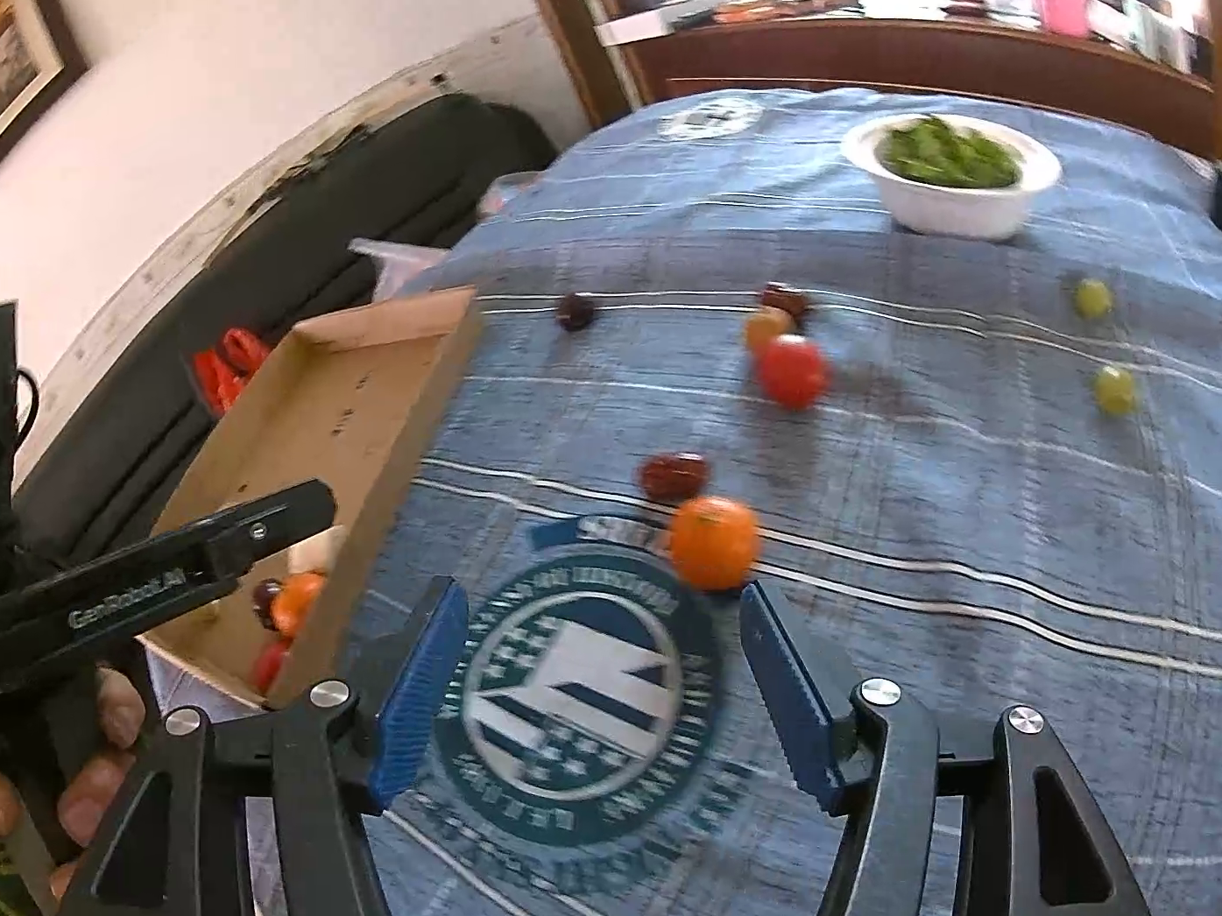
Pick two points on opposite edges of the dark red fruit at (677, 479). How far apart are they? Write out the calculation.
Physical size: about 3.0 cm
Endpoints: (638, 479), (709, 479)
Apparent size = 709 - 638 = 71 px
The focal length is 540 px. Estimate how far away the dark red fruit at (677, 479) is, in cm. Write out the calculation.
Depth = focal length * physical size / apparent size = 540 * 3.0 / 71 = 22.8 cm
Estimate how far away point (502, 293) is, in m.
0.410
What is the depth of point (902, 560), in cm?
17.2
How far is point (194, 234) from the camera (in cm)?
101.3
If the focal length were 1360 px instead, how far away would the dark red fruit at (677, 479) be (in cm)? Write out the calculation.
Depth = focal length * physical size / apparent size = 1360 * 3.0 / 71 = 57.5 cm
